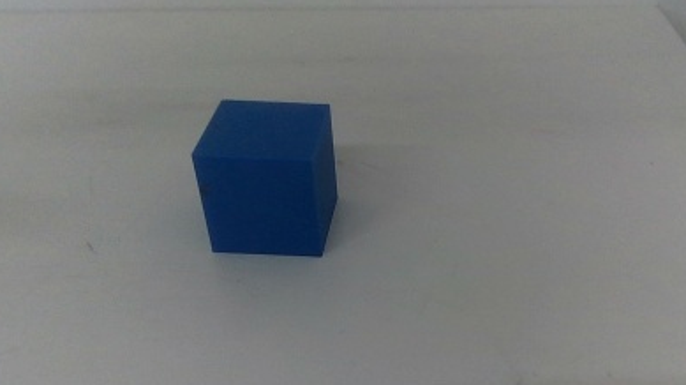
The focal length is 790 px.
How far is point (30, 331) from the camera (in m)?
0.330
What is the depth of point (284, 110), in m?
0.369
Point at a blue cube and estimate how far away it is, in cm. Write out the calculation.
Position in the image: (263, 156)
Edges: (264, 103), (264, 253)
Size in the image = 253 - 103 = 150 px
Actual size ~ 6.9 cm
Distance = focal length * actual size / size in the image = 790 * 6.9 / 150 = 36.3 cm
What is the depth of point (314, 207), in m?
0.350
